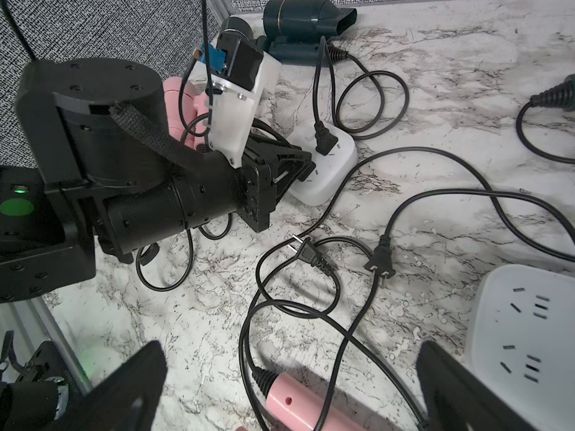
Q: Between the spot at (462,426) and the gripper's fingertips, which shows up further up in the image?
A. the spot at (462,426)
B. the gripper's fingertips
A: B
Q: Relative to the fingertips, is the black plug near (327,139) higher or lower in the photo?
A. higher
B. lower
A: A
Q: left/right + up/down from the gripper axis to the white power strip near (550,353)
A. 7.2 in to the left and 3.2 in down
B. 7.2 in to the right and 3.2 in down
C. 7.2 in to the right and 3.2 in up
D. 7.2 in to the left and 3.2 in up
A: B
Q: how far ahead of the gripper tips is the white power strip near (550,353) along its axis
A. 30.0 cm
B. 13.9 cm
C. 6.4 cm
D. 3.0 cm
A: C
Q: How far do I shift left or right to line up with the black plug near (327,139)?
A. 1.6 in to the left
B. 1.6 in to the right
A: B
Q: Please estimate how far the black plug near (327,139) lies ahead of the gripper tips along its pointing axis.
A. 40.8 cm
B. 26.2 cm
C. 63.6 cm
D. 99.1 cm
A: B
